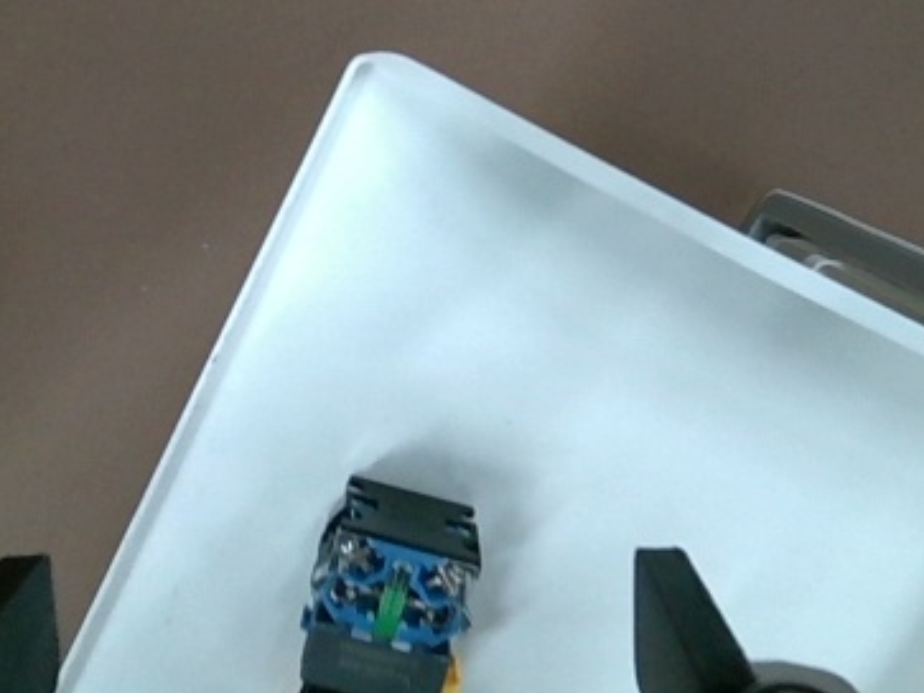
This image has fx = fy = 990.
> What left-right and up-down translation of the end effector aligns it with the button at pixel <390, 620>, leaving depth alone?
You point straight at the button at pixel <390, 620> after moving 0.7 cm to the right and 3.9 cm down.
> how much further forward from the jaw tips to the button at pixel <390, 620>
The forward distance from the fingertips along the gripper's axis to the button at pixel <390, 620> is 5.4 cm.
